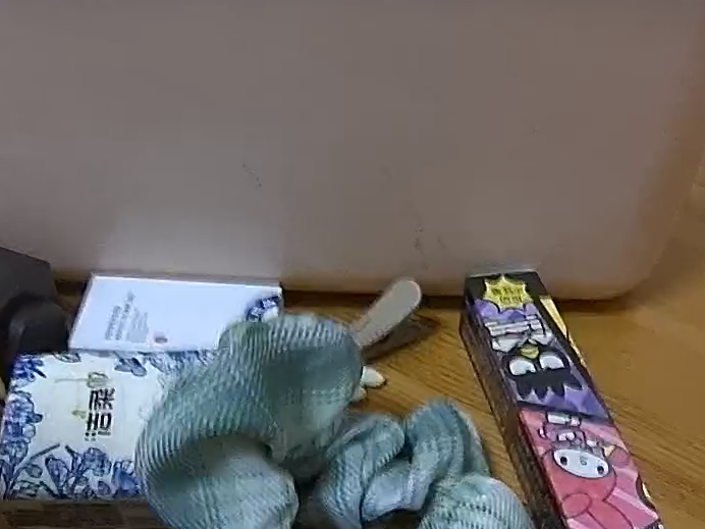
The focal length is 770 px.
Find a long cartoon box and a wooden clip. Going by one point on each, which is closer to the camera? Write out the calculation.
Long cartoon box: pixel (564, 437), depth ≈ 18.0 cm
Wooden clip: pixel (396, 320), depth ≈ 22.2 cm
Depths: 18.0 < 22.2
Closer: long cartoon box
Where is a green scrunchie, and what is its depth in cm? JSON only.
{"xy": [340, 488], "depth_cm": 17.0}
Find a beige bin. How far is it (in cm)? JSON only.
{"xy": [279, 91], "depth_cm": 17.7}
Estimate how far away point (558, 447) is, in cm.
17.8
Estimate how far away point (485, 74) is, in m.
0.174
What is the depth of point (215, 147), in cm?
19.1
